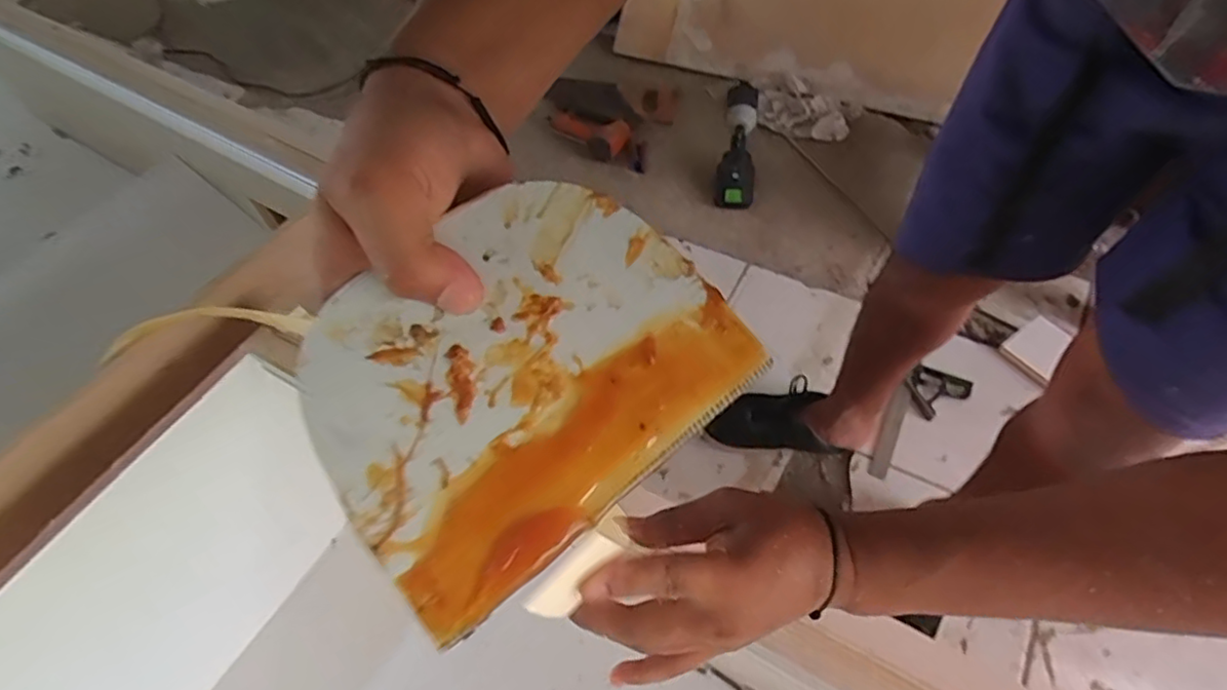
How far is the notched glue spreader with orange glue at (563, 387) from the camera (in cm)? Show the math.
Opposite edges: (348, 522), (671, 243)
Actual size ≈ 15.0 cm
Size in pixels = √((671 - 348)² + (522 - 243)²) = 427 px
Focal length ≈ 620 px
Distance from the camera = focal length · actual size / size in pixels = 620 · 15.0 / 427 = 21.8 cm
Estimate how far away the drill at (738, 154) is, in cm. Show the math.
Opposite edges: (740, 81), (734, 208)
Actual size ≈ 26.5 cm
Size in pixels = √((740 - 734)² + (208 - 81)²) = 127 px
Distance from the camera = focal length · actual size / size in pixels = 620 · 26.5 / 127 = 129.4 cm
